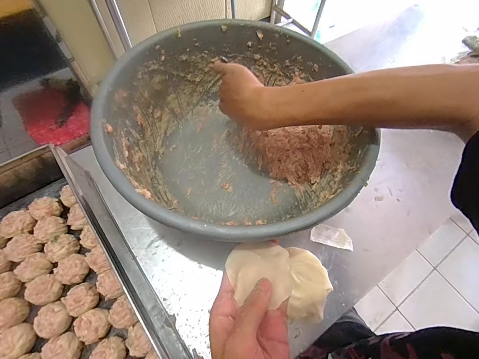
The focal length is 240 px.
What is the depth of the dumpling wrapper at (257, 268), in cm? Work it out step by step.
Opposite edges: (226, 275), (290, 275)
Physical size ≈ 6.8 cm
Apparent size = 290 − 226 = 64 px
Depth = focal length × physical size ÷ apparent size = 240 × 6.8 ÷ 64 = 25.5 cm
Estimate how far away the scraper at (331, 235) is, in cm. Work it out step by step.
Opposite edges: (310, 231), (352, 242)
Physical size ≈ 7.5 cm
Apparent size = √((352 − 310)² + (242 − 231)²) = 43 px
Depth = focal length × physical size ÷ apparent size = 240 × 7.5 ÷ 43 = 41.9 cm
